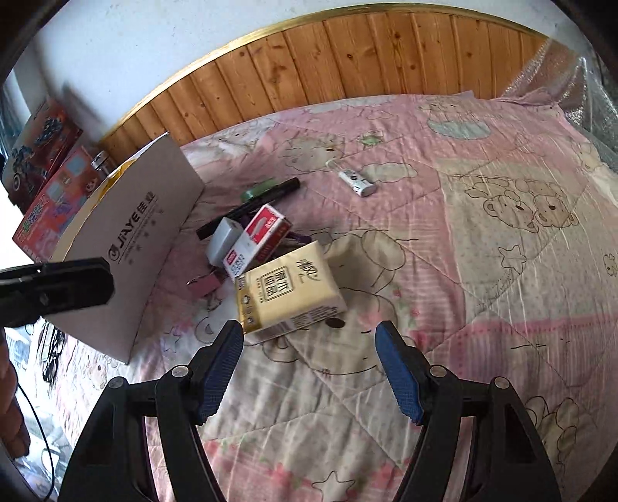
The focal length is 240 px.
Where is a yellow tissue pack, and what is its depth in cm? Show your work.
Location: (290, 294)
Edge pixels: (239, 315), (332, 275)
Size in pixels = √((332 − 239)² + (315 − 275)²) = 101 px
Actual size ≈ 6.4 cm
Depth = focal length × actual size / size in pixels = 240 × 6.4 / 101 = 15.2 cm
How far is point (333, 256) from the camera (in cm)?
18.1
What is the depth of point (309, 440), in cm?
10.8
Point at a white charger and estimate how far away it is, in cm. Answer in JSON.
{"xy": [224, 239], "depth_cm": 19.4}
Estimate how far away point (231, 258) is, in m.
0.193
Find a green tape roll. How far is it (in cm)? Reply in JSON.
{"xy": [259, 190], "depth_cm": 25.0}
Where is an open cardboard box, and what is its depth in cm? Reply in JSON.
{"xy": [143, 247], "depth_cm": 21.4}
